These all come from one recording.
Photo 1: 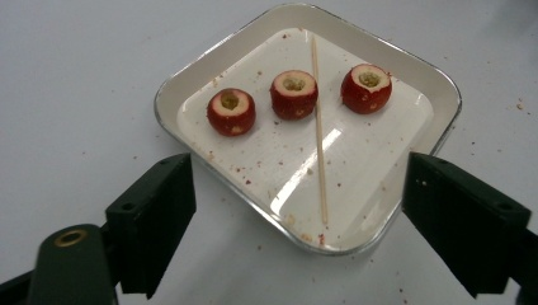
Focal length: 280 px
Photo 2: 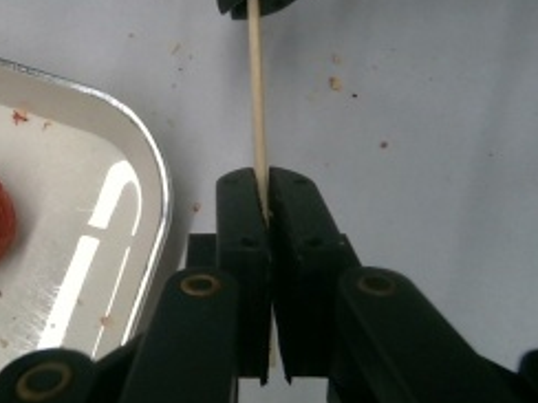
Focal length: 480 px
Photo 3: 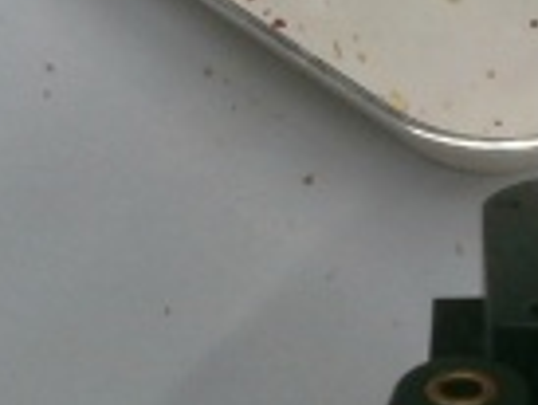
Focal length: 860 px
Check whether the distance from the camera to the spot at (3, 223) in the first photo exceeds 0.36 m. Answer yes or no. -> no
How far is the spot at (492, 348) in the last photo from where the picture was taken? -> It's about 0.073 m away.
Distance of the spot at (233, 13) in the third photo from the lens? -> I'd estimate 0.156 m.
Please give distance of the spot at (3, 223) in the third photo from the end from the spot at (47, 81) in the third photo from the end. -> My estimate is 0.102 m.
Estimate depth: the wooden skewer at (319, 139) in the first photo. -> Its depth is about 0.171 m.
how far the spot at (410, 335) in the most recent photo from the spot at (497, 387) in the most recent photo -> That's roughly 0.073 m.
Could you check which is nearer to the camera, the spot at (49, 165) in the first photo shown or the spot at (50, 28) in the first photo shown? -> The spot at (49, 165) in the first photo shown, I think.
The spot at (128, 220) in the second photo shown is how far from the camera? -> Depth: 0.129 m.
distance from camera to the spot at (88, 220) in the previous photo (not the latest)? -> It's 0.128 m away.
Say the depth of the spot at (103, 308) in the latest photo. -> It's 0.152 m away.
